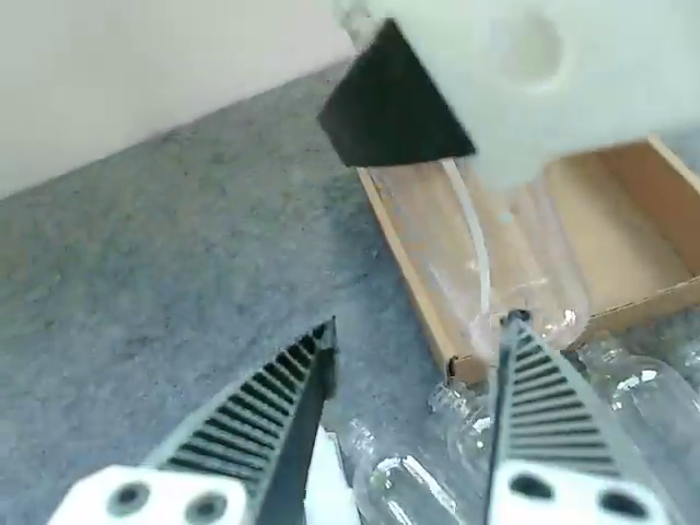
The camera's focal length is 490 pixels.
Say whether point [623, 504] sits closer to the lens than point [351, 360] does. True or false?

True

Give an estimate of the distance between point [351, 360] and point [528, 475]. [mm]

204 mm

Quick one: depth of point [203, 438]? [mm]

90 mm

What depth does the camera see point [528, 475] at? [mm]

75 mm

Which sits closer to the camera, point [588, 470] or point [671, 290], in this frame?

Point [588, 470]

For this image, determine the depth of point [39, 505]. [mm]

265 mm

Between point [203, 438] and point [671, 290], what's the distance? [mm]

232 mm

